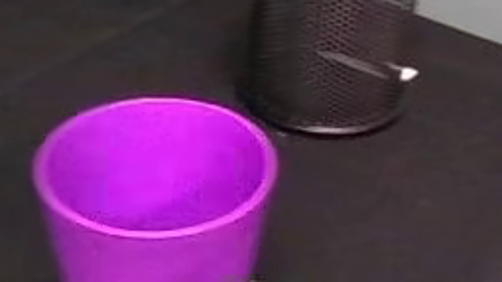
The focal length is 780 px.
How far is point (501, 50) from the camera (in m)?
0.490
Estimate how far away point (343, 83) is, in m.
0.369
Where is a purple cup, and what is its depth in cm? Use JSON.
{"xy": [152, 186], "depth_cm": 24.8}
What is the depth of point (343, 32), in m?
0.355
